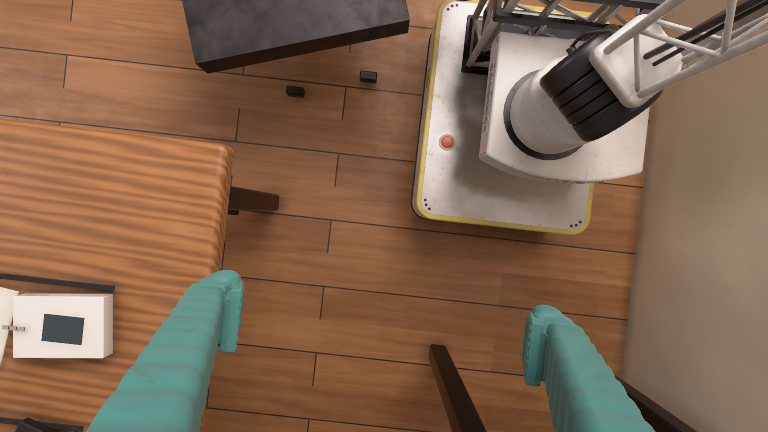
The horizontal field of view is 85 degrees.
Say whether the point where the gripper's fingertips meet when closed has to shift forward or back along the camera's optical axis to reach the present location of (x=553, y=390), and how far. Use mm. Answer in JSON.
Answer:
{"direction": "back", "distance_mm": 93}

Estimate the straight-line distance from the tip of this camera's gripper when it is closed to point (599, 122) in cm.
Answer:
58.9

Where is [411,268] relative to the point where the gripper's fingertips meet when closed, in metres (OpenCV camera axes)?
(0.099, 0.115, 1.226)

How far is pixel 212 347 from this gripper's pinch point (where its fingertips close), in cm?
13.4

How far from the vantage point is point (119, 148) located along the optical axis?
0.775 metres

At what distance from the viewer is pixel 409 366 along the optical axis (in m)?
1.523

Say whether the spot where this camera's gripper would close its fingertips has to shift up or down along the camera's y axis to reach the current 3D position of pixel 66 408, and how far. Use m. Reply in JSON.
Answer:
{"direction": "down", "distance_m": 0.280}

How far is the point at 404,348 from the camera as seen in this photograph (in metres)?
1.522

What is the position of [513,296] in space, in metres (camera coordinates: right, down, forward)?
(0.466, 0.290, 1.523)

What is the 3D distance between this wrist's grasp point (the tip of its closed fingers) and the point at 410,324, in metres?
1.271

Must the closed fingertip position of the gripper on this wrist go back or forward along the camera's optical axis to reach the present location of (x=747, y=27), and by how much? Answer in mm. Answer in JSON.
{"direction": "forward", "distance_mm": 222}

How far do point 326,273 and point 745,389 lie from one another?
1208mm

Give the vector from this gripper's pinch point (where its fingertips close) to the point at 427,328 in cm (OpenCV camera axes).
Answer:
(15.7, 33.1, 122.8)

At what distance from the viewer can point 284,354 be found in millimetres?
1520

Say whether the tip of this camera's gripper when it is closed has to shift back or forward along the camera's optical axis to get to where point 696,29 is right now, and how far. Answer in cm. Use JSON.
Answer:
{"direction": "forward", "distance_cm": 23.0}

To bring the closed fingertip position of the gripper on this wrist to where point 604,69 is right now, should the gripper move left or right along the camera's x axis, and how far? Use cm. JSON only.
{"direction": "right", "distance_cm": 33.2}

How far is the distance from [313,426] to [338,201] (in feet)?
2.669

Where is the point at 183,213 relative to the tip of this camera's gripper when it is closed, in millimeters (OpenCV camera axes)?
(-367, -78, 482)

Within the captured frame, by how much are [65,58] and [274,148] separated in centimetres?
80.9

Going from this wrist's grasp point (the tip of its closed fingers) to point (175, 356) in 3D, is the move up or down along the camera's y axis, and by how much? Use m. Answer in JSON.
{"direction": "up", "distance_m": 0.025}
